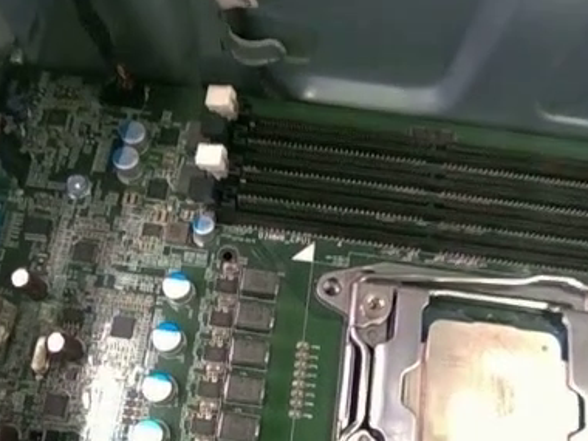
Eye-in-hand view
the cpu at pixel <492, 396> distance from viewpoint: 0.166 metres
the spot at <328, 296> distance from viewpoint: 0.181 metres
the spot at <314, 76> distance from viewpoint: 0.202 metres
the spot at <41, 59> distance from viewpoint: 0.201 metres
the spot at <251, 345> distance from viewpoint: 0.168 metres
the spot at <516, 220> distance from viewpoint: 0.192 metres
